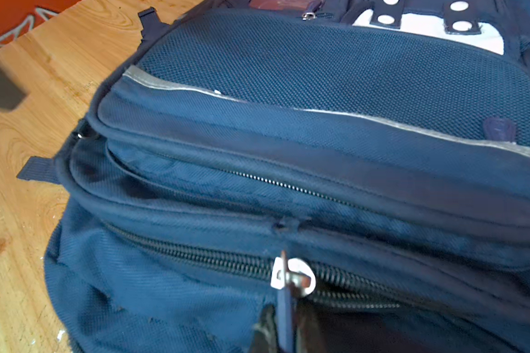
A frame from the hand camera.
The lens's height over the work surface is 234 millimetres.
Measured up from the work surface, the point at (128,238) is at 108 millimetres.
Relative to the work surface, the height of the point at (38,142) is 0 millimetres.
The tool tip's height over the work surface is 129 millimetres.
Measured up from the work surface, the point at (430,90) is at 107 millimetres.
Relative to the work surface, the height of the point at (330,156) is 120 millimetres.
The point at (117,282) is 95 millimetres above the work surface.
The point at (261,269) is 114 millimetres above the work surface.
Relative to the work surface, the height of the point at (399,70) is 109 millimetres.
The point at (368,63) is 111 millimetres above the work surface.
